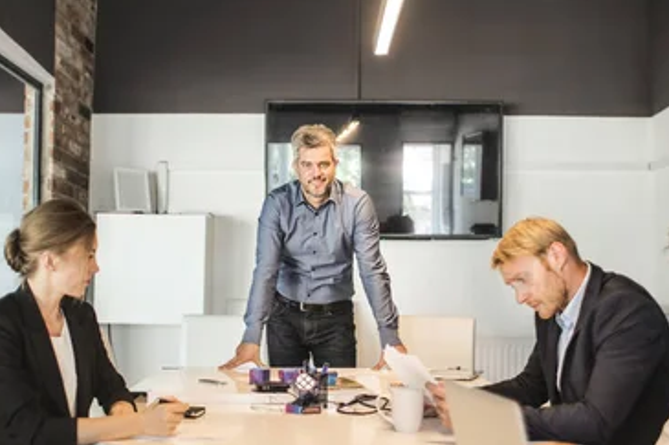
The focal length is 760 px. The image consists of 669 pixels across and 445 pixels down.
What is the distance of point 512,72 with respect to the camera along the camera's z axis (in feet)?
15.9

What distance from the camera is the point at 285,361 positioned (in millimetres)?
3186

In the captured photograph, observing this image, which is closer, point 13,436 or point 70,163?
point 13,436

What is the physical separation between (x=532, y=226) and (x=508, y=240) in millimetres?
76

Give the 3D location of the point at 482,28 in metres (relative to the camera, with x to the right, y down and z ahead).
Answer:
(0.93, -1.22, 4.87)

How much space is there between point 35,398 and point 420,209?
132 inches

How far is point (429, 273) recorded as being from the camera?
4.75m

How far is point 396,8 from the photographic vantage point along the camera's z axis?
3415mm

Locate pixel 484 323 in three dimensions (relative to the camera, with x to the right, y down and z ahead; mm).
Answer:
(940, 633, 4768)

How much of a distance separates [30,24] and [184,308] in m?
1.70

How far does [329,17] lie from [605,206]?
2.10 m

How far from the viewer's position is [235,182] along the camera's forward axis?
4.78m

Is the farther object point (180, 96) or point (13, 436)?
point (180, 96)

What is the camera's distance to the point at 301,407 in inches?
80.7

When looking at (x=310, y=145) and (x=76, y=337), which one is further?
(x=310, y=145)

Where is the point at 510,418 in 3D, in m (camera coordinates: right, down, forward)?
(0.22, 0.25, 0.95)

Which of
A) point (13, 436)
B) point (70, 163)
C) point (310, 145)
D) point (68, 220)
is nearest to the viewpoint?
point (13, 436)

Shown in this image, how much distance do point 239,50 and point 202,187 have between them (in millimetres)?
899

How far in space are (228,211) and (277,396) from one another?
2.67 metres

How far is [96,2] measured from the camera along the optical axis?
484cm

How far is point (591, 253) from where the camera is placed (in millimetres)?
4815

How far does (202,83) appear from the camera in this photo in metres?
4.83

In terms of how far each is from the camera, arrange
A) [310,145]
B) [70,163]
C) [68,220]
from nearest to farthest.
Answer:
[68,220] < [310,145] < [70,163]
